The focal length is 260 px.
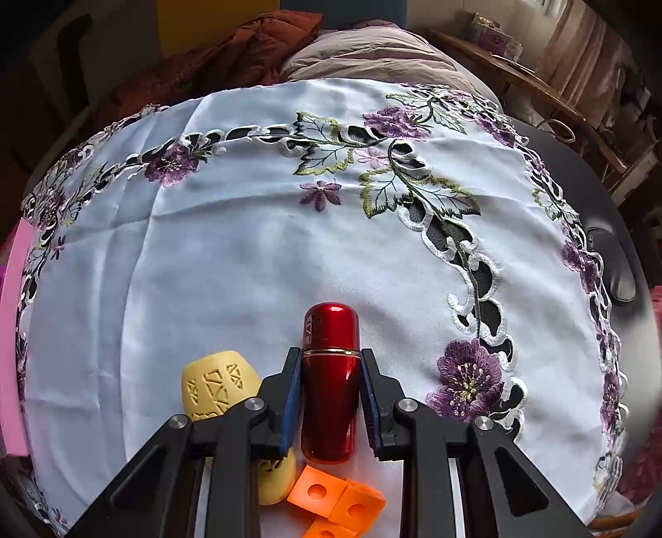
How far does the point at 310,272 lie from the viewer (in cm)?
14.4

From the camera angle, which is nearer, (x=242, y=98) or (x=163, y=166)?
(x=163, y=166)

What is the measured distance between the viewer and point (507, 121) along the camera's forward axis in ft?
0.786

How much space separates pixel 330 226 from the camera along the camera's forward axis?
0.157 metres

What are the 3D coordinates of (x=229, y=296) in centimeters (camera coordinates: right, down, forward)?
(-5.7, 0.4, 13.7)

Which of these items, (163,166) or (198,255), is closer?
(198,255)

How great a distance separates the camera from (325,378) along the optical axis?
100mm

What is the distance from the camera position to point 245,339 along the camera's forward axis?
0.421ft

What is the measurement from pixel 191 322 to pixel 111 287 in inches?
3.19

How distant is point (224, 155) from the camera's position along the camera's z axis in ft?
0.595

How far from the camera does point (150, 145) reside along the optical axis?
19.2 cm

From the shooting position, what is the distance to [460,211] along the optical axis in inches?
6.54

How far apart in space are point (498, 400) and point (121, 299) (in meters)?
0.249

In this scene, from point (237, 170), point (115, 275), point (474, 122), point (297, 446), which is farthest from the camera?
point (474, 122)

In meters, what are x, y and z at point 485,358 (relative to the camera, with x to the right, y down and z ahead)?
(0.092, 0.040, 0.126)

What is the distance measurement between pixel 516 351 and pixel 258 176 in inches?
8.55

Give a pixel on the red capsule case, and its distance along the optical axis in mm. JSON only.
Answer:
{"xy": [330, 381], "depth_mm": 100}

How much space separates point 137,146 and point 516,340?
1.309ft
